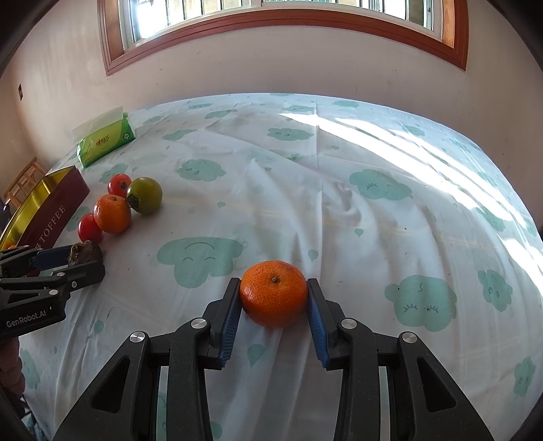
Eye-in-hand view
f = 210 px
Input: If I'm looking through this camera, how far away is the spot at (280, 128)?
Output: The camera sees the spot at (280, 128) at a depth of 11.4in.
Input: Which one is deeper in the image, the spot at (161, 124) or the spot at (304, 235)?
Output: Measured from the camera, the farther of the spot at (304, 235) and the spot at (161, 124) is the spot at (161, 124).
Input: Which is farther out, the spot at (333, 131) or the spot at (282, 369)?
Output: In this photo, of the spot at (333, 131) and the spot at (282, 369), the more distant one is the spot at (333, 131).
Input: How much distance lies between the spot at (282, 369) and the spot at (226, 311), point to point?
Output: The spot at (282, 369) and the spot at (226, 311) are 1.9in apart.
Input: depth from camera for the spot at (171, 184)
Output: From where the picture was taken, the spot at (171, 184) is about 8.2in away.
Input: Does the spot at (226, 311) sit beyond the 2in mark from the camera?
Output: Yes
Input: Judging from the image, how far is the spot at (333, 131) from the spot at (280, 128)?
Output: The actual distance between the spot at (333, 131) and the spot at (280, 128) is close to 3.1in.
